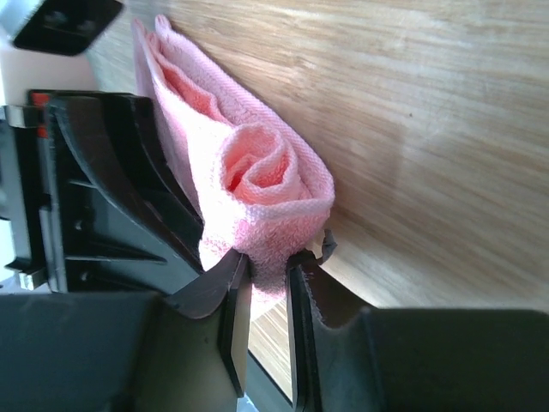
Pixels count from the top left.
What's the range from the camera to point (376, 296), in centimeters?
13.7

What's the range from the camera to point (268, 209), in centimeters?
11.8

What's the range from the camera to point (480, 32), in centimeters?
7.1

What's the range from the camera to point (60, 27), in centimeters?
16.0

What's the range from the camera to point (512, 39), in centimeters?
6.7

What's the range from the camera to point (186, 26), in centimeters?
16.8

